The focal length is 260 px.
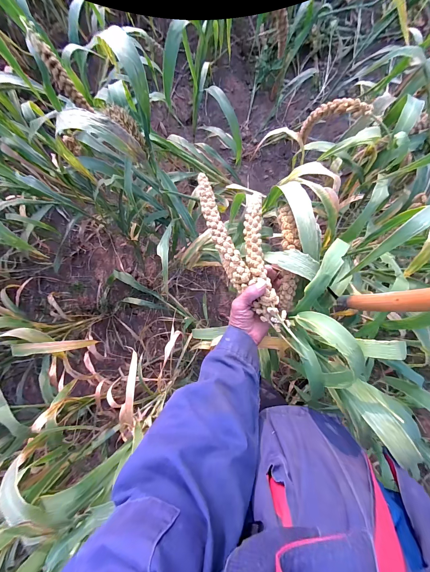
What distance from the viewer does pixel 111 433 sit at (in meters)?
0.77

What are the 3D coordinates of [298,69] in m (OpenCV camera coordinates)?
(0.402, -1.045, 1.230)

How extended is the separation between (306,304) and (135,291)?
0.93 metres

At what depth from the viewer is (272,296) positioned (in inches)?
16.07

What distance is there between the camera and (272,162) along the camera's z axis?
1.25 m

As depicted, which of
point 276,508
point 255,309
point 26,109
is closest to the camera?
point 276,508

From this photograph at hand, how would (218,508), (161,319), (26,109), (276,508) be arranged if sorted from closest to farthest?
(218,508), (276,508), (26,109), (161,319)

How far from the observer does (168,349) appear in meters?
0.73

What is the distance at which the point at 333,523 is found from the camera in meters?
0.27

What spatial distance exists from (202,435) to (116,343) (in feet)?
3.28

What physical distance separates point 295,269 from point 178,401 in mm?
260

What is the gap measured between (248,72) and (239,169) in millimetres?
490

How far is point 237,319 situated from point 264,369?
49.9 cm

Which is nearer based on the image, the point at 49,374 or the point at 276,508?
the point at 276,508

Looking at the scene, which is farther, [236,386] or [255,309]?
[255,309]

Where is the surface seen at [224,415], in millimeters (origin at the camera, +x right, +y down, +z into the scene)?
(12, 163, 322)

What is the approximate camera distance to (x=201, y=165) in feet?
2.56

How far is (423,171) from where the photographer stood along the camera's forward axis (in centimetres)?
64.0

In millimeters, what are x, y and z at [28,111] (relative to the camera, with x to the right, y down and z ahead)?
(-508, -474, 694)

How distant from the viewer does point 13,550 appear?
19.84 inches

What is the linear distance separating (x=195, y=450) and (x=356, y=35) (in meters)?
1.78

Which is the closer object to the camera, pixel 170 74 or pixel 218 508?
pixel 218 508

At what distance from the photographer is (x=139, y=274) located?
3.955 feet
